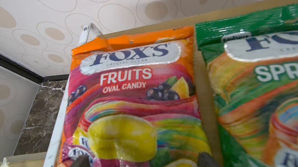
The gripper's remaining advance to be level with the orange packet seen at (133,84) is 4.6 cm.
